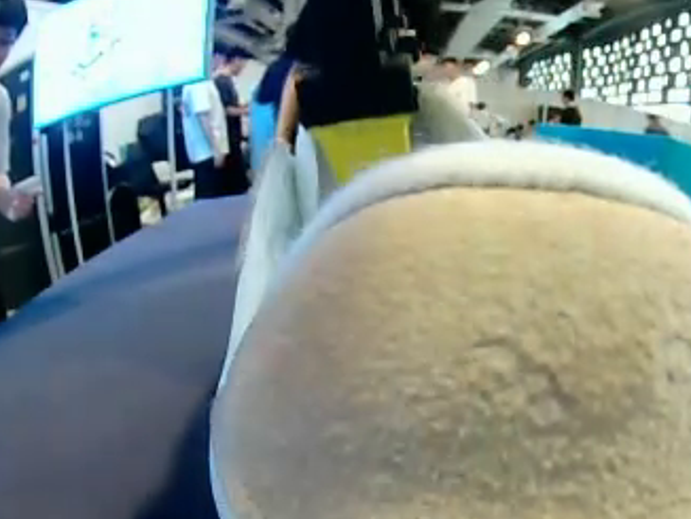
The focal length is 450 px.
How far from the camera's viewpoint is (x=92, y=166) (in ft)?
8.82

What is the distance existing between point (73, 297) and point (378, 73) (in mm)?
386

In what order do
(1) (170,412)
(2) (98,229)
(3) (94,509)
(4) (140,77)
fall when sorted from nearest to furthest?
(3) (94,509)
(1) (170,412)
(4) (140,77)
(2) (98,229)

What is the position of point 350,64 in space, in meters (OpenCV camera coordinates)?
(-0.002, -0.087, 0.187)

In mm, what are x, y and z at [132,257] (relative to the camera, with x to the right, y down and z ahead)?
(-272, -17, 525)

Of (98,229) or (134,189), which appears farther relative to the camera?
(134,189)

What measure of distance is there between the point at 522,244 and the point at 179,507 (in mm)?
157

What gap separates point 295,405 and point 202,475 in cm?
13.9

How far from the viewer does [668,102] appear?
499.7cm

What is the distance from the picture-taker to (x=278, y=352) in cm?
5.1

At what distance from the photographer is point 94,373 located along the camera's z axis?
24.8cm

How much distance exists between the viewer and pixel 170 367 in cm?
24.7

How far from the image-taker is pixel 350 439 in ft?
0.15

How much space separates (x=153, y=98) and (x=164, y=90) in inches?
104.65

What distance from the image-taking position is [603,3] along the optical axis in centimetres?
540.8

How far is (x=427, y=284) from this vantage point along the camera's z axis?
0.04 meters

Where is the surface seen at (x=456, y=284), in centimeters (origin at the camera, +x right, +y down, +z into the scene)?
(1.1, 0.3, 4.5)

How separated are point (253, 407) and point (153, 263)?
18.85 inches

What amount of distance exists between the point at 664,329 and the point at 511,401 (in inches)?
0.76

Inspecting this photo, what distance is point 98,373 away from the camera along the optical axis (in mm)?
249

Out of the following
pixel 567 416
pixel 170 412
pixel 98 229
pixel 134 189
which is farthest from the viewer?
pixel 134 189

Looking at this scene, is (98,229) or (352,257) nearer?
(352,257)

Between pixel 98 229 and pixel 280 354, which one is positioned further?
pixel 98 229
